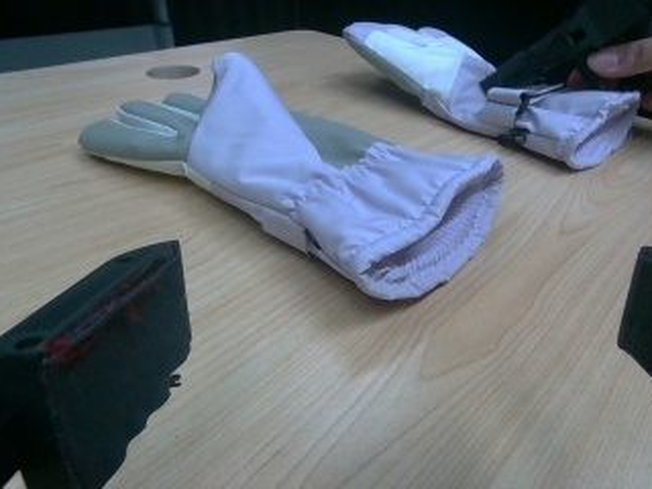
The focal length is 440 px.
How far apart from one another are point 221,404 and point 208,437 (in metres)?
0.01

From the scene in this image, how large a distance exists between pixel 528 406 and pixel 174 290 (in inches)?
4.85

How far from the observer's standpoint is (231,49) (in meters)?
0.53

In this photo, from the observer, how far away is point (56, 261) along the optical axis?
0.21m

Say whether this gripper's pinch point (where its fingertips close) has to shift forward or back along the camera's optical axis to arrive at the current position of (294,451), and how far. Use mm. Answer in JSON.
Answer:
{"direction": "forward", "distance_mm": 22}

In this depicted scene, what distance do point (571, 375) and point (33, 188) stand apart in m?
0.28

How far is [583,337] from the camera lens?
170mm

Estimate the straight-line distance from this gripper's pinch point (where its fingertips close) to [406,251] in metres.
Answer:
0.07

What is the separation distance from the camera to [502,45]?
541mm

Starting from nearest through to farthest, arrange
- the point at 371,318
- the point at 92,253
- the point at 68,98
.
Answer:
the point at 371,318, the point at 92,253, the point at 68,98

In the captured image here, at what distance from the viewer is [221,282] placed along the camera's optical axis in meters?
0.20

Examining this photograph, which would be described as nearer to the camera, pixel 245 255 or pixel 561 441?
pixel 561 441

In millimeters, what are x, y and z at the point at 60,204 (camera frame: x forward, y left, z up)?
(247, 141, 21)

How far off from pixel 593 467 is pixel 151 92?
40.8 cm

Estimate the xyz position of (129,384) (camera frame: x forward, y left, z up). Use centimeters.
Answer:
(7.4, 3.1, -2.2)

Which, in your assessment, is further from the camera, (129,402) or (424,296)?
(424,296)

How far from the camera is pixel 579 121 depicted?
0.28 metres

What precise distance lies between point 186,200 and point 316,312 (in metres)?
0.11

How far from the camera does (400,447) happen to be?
0.442 ft

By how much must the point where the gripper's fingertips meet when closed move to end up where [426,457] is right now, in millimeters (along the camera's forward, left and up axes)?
(19, -12, -57)

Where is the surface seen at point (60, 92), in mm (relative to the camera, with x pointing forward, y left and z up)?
(393, 224, 129)

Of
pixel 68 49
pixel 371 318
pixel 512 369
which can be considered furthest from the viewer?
pixel 68 49

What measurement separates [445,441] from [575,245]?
13.9cm

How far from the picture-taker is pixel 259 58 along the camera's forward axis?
0.50 m

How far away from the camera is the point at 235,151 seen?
0.22 meters

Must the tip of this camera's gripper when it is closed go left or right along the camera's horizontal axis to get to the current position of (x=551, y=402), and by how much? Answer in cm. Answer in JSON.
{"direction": "right", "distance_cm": 5.9}

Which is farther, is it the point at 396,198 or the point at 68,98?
the point at 68,98
